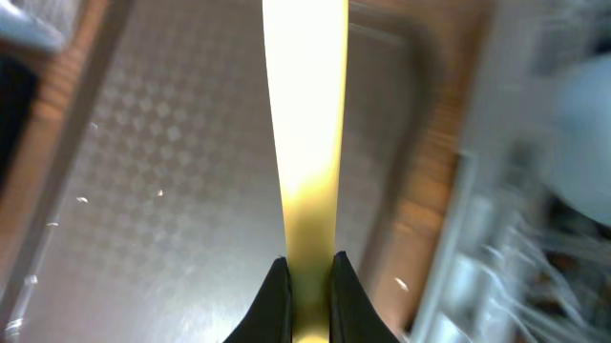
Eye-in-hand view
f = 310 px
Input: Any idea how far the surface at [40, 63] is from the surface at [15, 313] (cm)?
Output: Roughly 22.9 centimeters in a straight line.
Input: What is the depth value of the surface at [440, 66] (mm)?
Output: I'd say 260 millimeters.
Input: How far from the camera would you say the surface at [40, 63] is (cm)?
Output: Approximately 29.1 centimeters.
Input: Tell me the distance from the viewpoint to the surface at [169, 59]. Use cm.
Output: 28.2 centimeters.
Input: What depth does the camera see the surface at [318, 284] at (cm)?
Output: About 9.2 centimeters.
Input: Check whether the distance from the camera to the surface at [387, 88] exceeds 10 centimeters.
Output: Yes.
